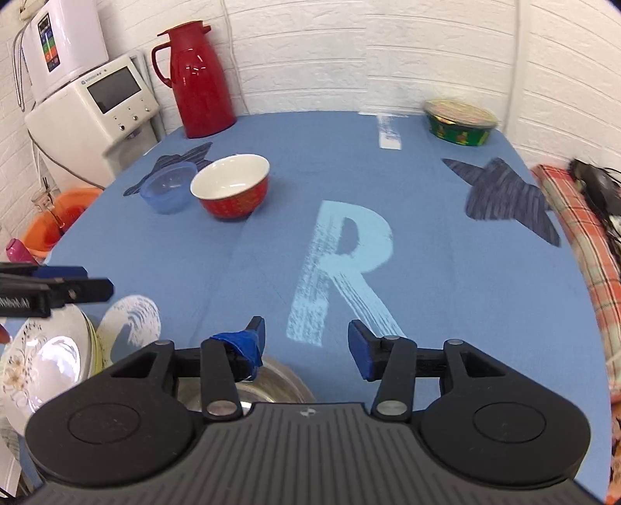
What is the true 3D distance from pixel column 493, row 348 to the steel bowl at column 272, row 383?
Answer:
8 inches.
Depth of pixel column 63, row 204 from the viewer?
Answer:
27 inches.
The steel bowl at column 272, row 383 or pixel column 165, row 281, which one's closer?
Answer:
The steel bowl at column 272, row 383.
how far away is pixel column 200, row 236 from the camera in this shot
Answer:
14 inches.
